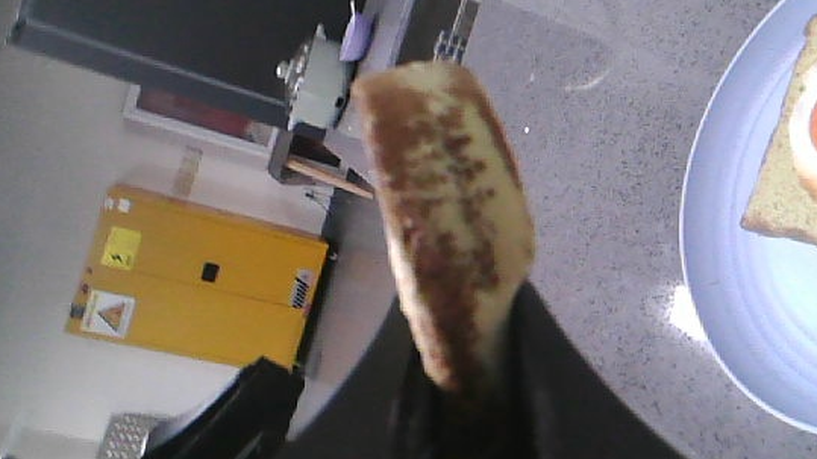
### Longest visible extent of the bread @ (460,232)?
Roughly 1.9 inches

